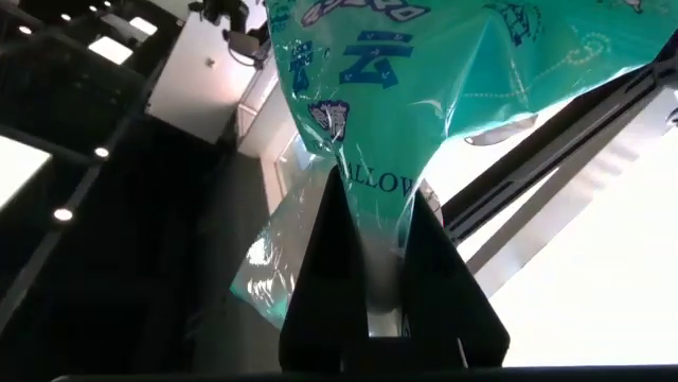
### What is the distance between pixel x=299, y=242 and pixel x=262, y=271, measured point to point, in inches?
Around 1.0 in.

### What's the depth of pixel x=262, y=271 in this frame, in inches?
It's about 5.5 in away.

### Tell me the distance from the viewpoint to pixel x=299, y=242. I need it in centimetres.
Approximately 12.6 cm.

